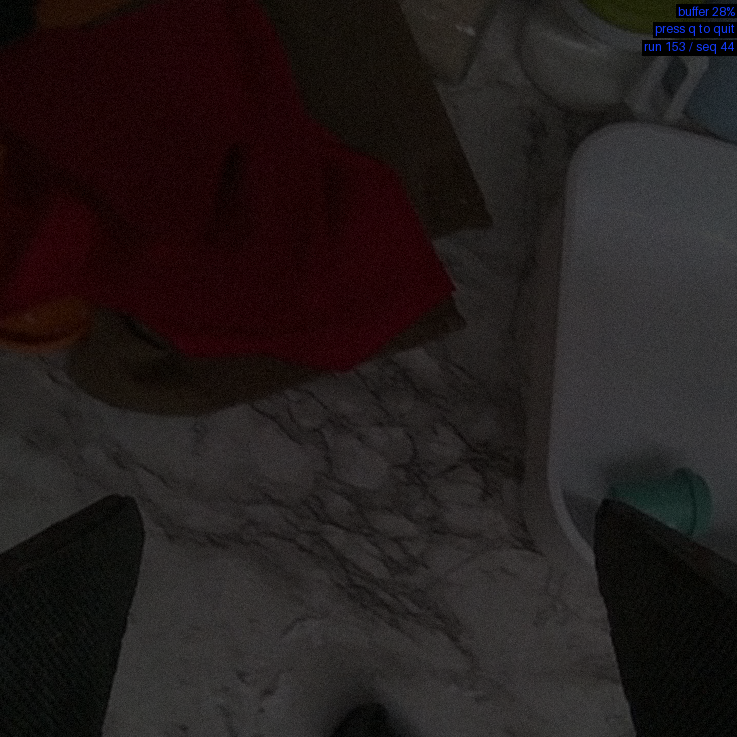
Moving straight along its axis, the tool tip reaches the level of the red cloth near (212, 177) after fifteen centimetres.
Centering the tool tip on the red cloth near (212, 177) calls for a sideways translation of five centimetres left.
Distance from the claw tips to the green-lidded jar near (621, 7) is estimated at thirty-nine centimetres.
